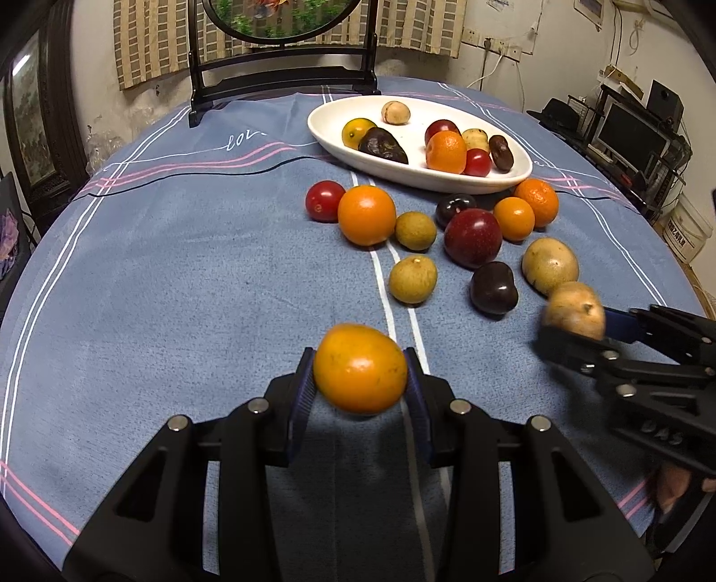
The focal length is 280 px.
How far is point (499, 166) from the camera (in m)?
0.25
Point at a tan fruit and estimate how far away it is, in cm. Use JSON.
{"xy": [575, 310], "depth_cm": 11.4}
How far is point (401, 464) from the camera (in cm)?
9.9
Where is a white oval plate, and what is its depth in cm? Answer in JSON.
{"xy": [326, 120], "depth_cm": 28.2}
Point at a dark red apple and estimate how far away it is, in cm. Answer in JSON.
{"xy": [473, 235], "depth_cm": 15.6}
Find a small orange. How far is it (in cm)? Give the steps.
Pixel: (366, 209)
Edge pixels: (366, 185), (366, 246)
Span in pixels = 246 − 185 = 61 px
Actual span ≈ 3.8 cm
Distance = focal length × actual span / span in pixels = 280 × 3.8 / 61 = 17.4 cm
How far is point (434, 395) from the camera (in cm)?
8.4
